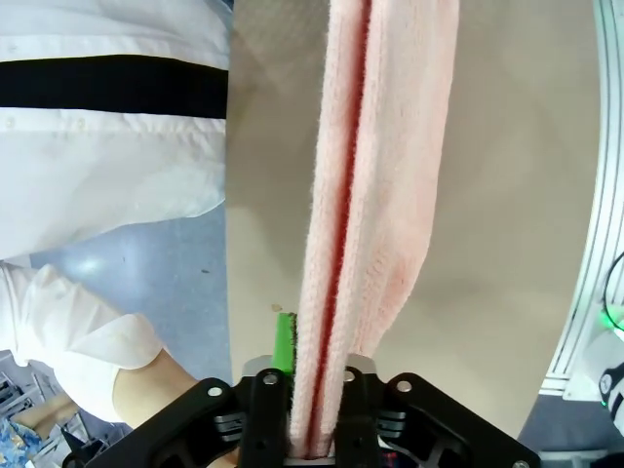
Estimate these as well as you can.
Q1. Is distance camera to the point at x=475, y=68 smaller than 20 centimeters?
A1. Nope

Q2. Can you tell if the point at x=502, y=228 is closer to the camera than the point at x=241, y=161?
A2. Yep

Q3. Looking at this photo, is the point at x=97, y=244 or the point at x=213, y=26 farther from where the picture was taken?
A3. The point at x=97, y=244 is further away.

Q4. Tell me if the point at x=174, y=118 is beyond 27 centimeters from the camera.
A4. Yep

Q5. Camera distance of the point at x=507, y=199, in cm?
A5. Roughly 45.1 centimeters from the viewpoint.

